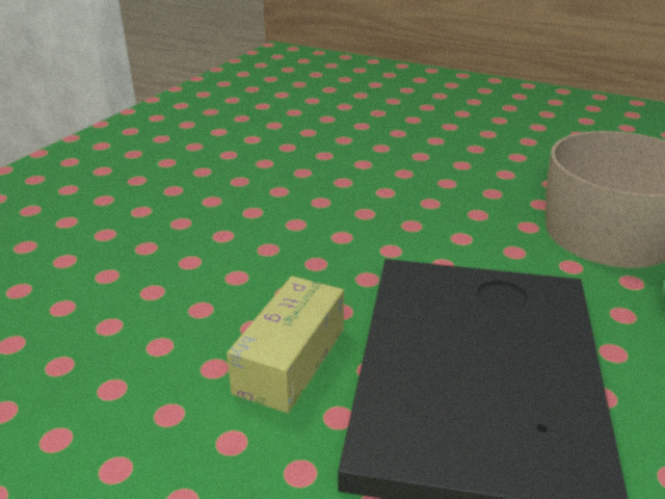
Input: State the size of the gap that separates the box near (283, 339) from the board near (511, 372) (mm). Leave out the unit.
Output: 21
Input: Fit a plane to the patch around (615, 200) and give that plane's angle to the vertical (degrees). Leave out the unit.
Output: 1
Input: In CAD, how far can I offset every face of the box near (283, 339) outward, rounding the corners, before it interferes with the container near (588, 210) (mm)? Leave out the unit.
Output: 214
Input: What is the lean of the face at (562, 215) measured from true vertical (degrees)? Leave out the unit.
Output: 7
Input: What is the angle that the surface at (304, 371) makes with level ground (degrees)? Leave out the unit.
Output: 90
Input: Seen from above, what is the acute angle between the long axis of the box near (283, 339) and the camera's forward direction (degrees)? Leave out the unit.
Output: 24
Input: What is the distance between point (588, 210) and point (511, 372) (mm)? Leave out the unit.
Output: 181
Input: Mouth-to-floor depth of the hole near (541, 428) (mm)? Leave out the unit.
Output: 5
